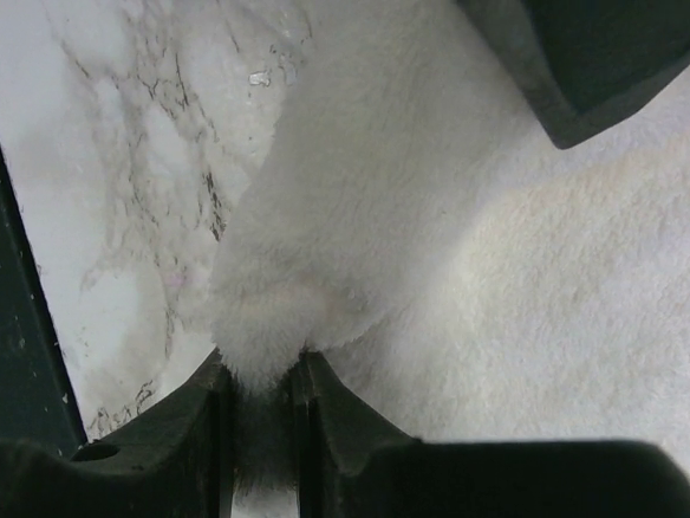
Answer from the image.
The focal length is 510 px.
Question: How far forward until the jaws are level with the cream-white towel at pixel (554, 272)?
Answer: 0.9 cm

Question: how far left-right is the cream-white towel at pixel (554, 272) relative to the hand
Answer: right: 7.8 cm

